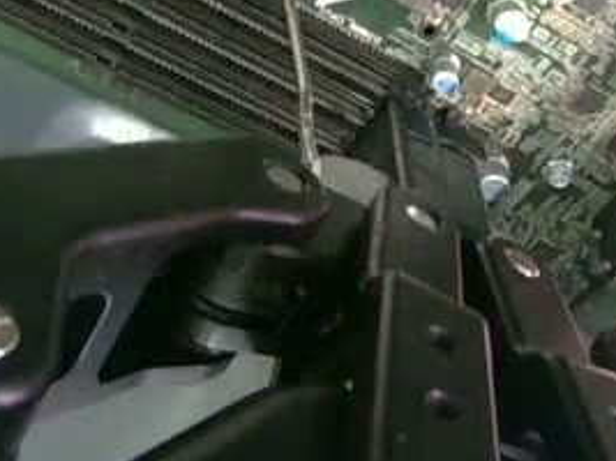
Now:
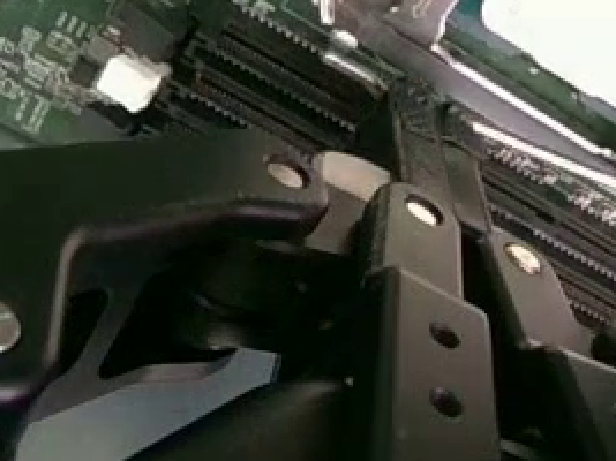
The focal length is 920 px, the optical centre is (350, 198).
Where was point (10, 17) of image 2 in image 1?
out of view
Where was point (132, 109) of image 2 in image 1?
out of view
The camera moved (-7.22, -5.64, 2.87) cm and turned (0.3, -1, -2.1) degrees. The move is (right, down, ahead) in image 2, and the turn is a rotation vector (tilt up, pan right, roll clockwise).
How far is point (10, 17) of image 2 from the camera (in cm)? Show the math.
In image 1: out of view, so can't triangulate
Depth ~ 15.8 cm
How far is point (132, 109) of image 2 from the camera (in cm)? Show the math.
In image 1: out of view, so can't triangulate
Depth ~ 14.6 cm
